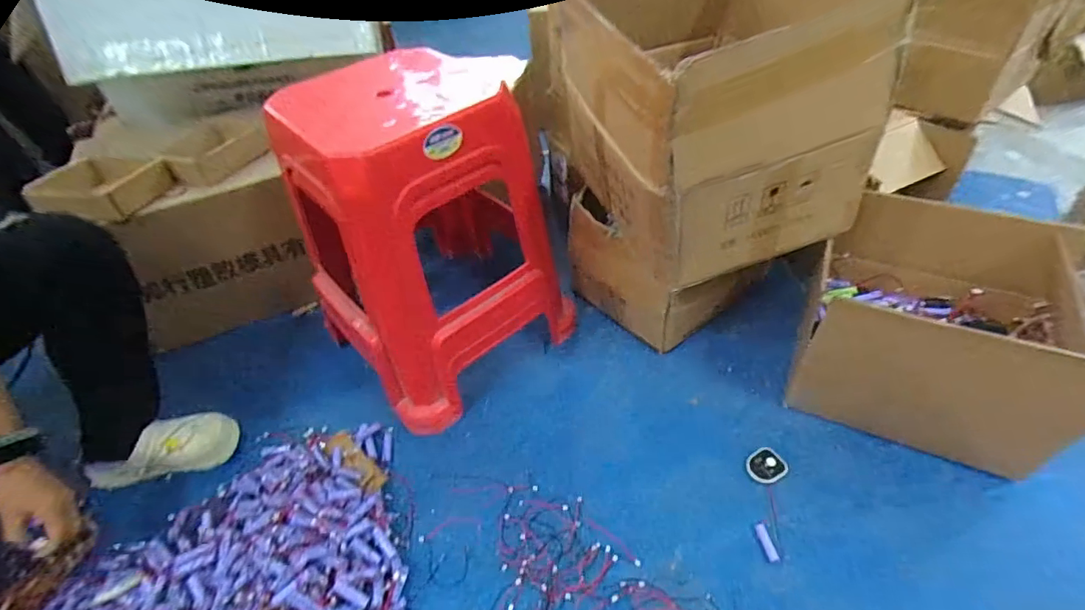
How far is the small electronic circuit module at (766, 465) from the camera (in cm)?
81.4
